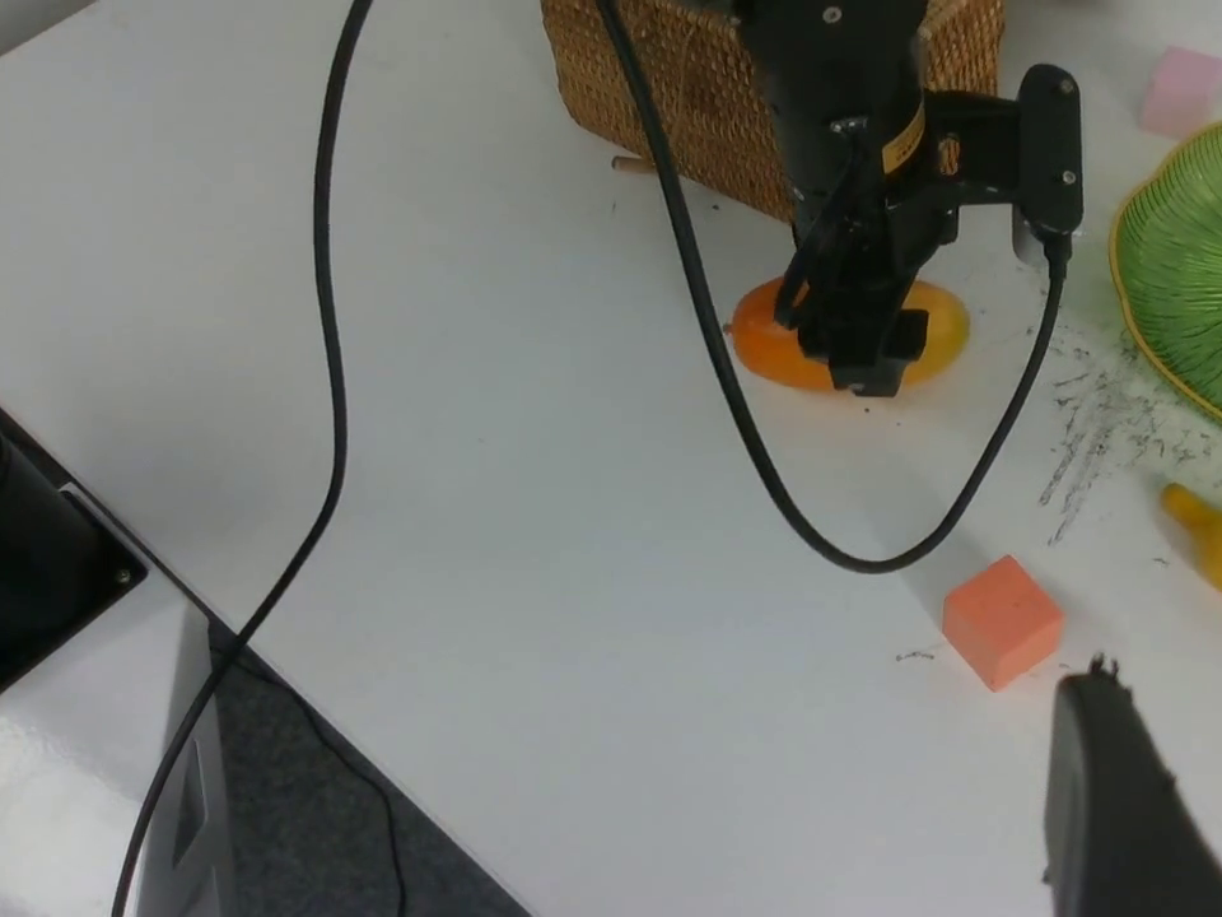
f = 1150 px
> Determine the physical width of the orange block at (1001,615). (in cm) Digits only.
4.4
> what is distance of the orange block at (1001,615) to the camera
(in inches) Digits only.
18.7
